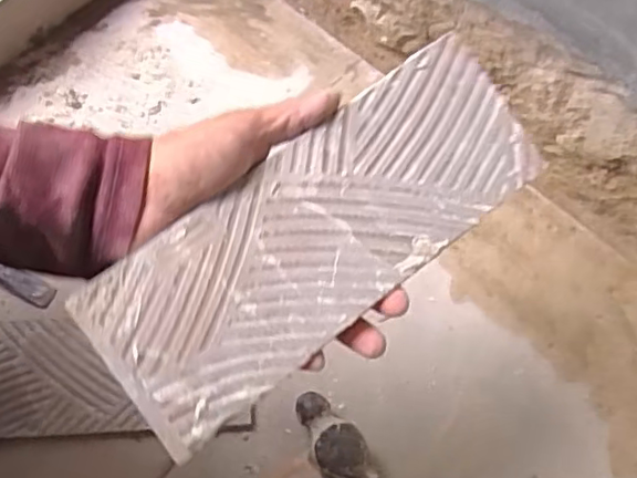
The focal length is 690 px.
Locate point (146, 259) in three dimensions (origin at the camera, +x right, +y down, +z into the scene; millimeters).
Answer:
(-85, 10, 334)

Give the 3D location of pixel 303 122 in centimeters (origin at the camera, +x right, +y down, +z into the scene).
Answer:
(-0.9, -6.1, 35.8)

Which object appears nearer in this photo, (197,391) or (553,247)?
(197,391)

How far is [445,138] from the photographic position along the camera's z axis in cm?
38.7

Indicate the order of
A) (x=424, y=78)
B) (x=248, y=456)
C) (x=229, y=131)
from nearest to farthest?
(x=229, y=131) → (x=424, y=78) → (x=248, y=456)

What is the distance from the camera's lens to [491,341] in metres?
0.635

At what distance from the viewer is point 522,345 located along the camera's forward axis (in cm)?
63.7

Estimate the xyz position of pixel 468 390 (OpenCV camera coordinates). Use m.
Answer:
(0.124, 0.127, 0.618)

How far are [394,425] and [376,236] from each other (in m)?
0.278

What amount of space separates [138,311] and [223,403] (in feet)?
0.201

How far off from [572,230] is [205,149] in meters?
0.453

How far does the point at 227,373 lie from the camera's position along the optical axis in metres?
0.343

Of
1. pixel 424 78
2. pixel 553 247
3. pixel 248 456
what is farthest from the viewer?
pixel 553 247

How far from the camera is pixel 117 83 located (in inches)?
26.58

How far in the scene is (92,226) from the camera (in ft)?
1.066

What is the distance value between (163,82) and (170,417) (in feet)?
1.420

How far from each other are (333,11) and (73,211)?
48.7 cm

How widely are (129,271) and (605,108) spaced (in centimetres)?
43.1

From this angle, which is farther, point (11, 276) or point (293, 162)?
point (11, 276)

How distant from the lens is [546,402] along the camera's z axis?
0.622 metres

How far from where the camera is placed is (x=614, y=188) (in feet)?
2.153

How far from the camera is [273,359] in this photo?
1.151 feet
